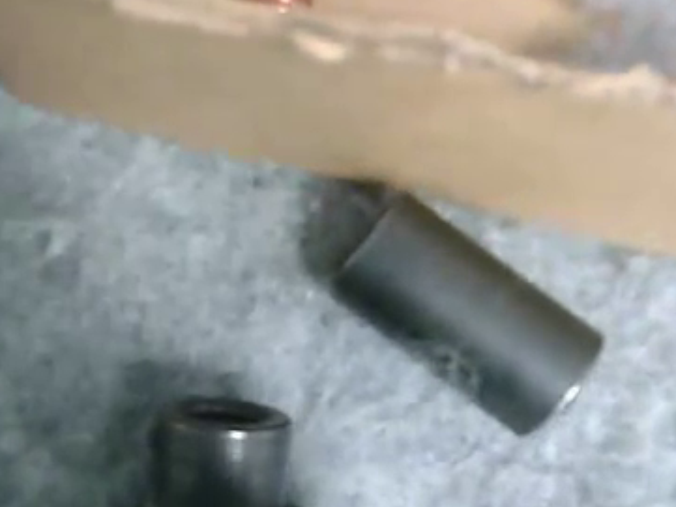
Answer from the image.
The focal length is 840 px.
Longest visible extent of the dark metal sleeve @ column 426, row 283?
35 mm.

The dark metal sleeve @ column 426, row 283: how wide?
17 mm.

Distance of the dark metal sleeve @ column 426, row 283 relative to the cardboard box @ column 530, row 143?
22 mm.

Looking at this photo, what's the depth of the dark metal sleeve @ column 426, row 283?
111 mm.

